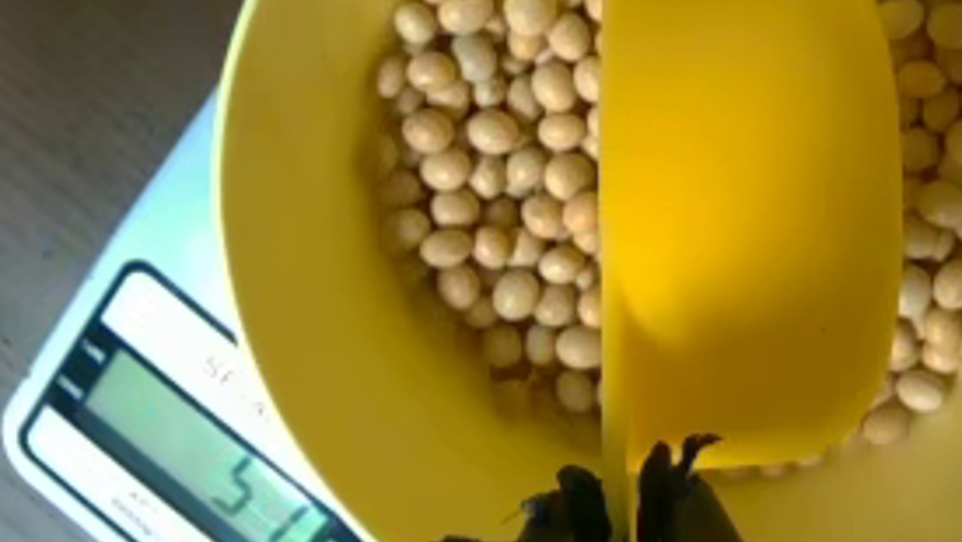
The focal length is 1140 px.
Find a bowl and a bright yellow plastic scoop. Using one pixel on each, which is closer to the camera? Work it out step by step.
Bowl: pixel (918, 540), depth ~ 15.0 cm
Bright yellow plastic scoop: pixel (753, 194), depth ~ 11.5 cm
Comparison: 11.5 < 15.0
Closer to the camera: bright yellow plastic scoop
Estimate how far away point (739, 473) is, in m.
0.173
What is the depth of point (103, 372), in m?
0.219
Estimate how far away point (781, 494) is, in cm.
16.9
